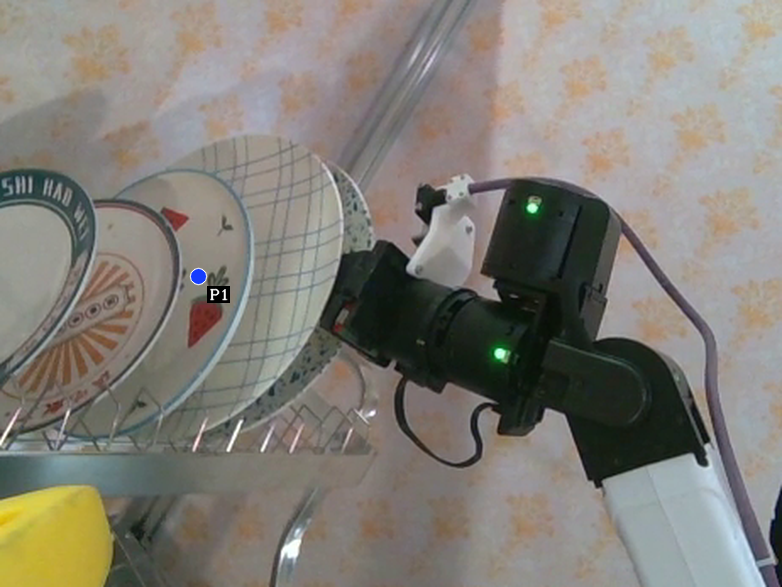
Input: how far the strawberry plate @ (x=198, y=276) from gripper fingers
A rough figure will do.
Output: 405mm
